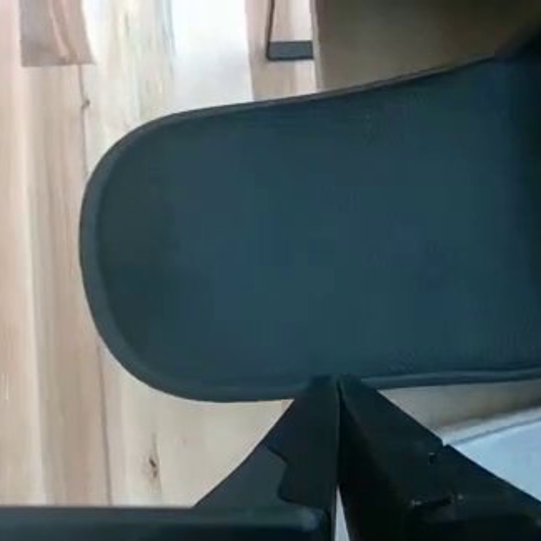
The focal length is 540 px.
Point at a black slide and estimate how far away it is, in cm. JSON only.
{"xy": [523, 215], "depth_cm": 14.0}
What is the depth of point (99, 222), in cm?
12.8
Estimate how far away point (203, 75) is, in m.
0.318
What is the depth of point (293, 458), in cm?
7.0
